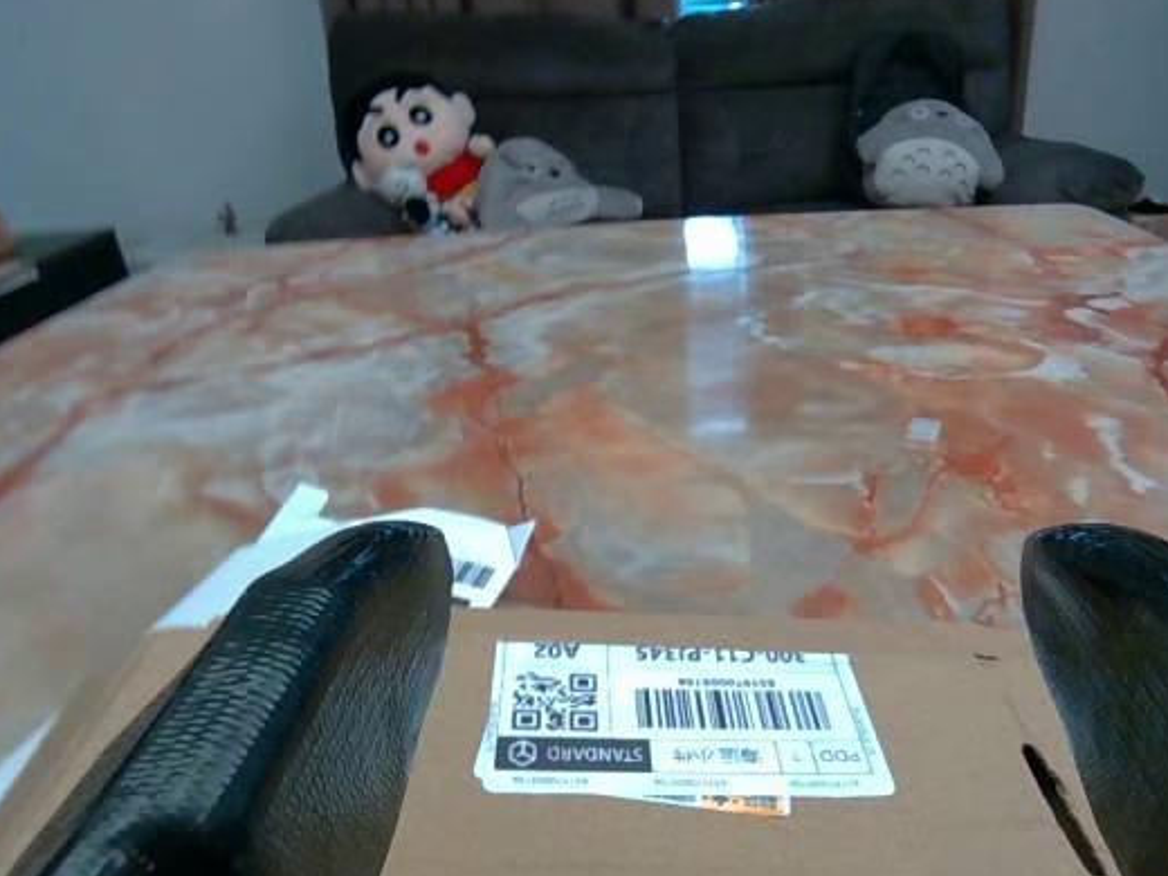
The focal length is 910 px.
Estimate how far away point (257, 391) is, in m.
0.517
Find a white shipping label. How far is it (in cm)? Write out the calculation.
Pixel: (686, 717)
Opposite edges: (487, 712), (877, 738)
Size in the image = sqrt((877 - 487)**2 + (738 - 712)**2) = 391 px
Actual size ~ 9.6 cm
Distance = focal length * actual size / size in the image = 910 * 9.6 / 391 = 22.3 cm
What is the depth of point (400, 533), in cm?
9.4
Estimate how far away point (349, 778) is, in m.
0.072
